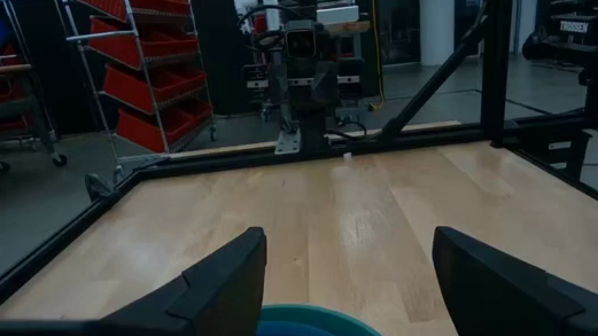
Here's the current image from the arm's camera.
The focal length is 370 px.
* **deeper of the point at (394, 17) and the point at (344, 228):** The point at (394, 17).
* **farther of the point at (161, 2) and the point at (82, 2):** The point at (161, 2).
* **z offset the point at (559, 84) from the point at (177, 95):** 0.82 m.
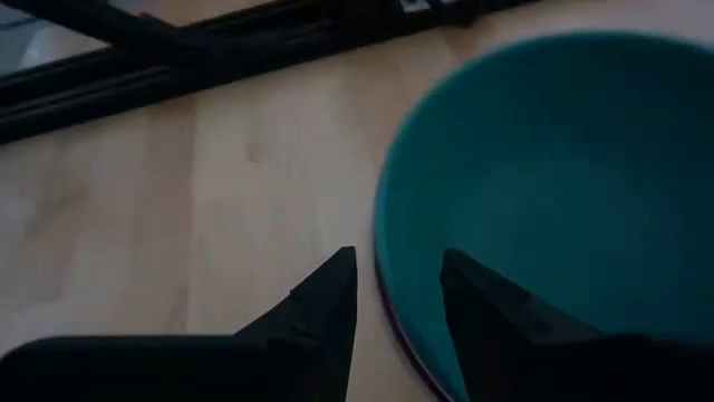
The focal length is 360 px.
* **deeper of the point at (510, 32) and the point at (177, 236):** The point at (510, 32).
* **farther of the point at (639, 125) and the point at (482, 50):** The point at (482, 50).
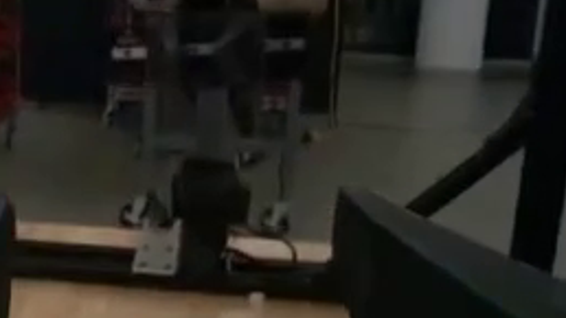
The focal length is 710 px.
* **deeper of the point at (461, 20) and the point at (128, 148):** The point at (461, 20).
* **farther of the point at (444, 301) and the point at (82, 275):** The point at (82, 275).
